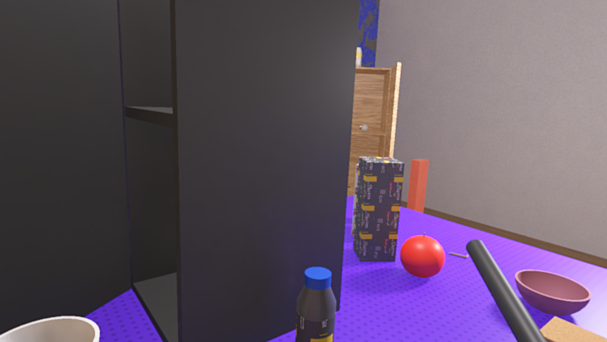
1. Identify the one closer to the camera: the spot at pixel [229, 161] or the bowl seen at [552, 289].
The spot at pixel [229, 161]
2. Identify the one closer to the camera: the bottle seen at [316, 310] or the box seen at [377, 208].
The bottle
3. Identify the one closer to the camera: the spot at pixel [168, 333] or the spot at pixel [181, 297].
The spot at pixel [181, 297]
4. Identify the one closer to the camera: the spot at pixel [307, 17] or the spot at pixel [346, 186].
The spot at pixel [307, 17]
